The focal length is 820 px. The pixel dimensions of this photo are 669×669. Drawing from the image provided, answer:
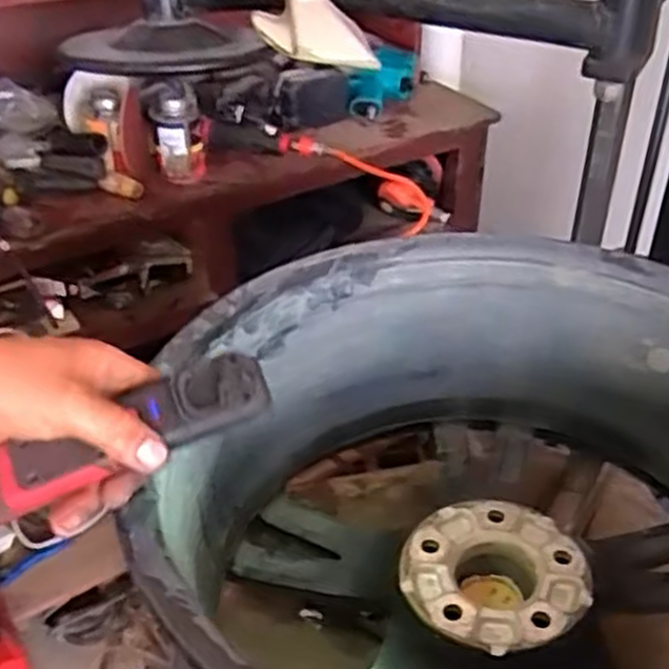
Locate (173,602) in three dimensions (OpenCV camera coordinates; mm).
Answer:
(-83, 140, 426)

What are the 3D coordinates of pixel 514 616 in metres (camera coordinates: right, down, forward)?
(0.135, 0.212, 0.586)

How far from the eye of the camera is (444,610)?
0.591 m

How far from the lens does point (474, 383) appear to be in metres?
0.791

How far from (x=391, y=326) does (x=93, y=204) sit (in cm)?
56.5

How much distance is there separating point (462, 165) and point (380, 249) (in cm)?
79.6

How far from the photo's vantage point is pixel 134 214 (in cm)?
114.7

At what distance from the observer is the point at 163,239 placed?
1.359 metres

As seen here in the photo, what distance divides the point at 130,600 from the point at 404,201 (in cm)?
86.4

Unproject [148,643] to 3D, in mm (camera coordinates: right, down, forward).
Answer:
(-326, 553, 1453)

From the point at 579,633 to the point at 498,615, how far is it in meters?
0.061

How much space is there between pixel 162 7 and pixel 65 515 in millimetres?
688

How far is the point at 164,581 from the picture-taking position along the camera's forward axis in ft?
1.439

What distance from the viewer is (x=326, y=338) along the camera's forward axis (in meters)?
0.721

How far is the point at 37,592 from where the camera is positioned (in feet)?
4.792

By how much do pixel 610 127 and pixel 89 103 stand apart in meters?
0.680

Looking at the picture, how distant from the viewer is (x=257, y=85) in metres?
1.362

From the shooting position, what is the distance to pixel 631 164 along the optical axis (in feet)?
4.080
